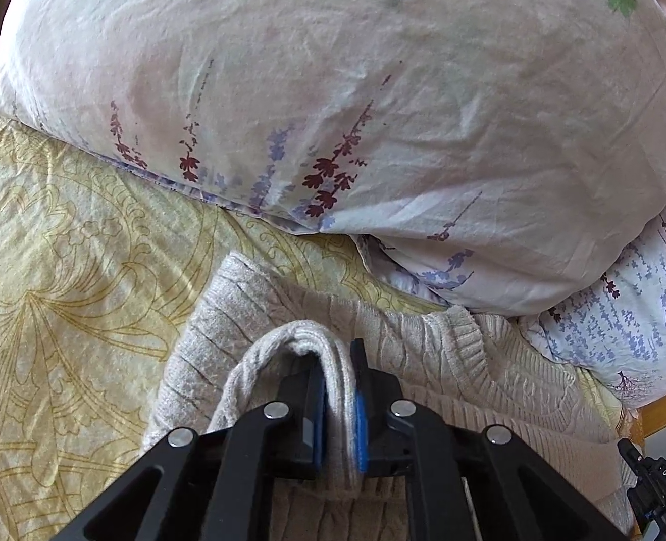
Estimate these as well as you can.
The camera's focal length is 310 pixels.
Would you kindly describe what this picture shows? A black gripper is pinching up a fold of a beige knitted sweater on a yellow patterned bedspread, beside white pillows with a floral print.
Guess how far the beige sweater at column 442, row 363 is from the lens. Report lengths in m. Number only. 0.164
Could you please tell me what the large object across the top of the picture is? A white pillow with a floral print
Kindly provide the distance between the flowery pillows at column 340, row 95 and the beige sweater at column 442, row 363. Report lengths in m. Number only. 0.145
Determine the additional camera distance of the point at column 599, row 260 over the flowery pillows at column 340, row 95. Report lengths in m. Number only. 0.066
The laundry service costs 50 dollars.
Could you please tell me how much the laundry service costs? 50 dollars
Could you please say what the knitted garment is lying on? A yellow patterned bedspread
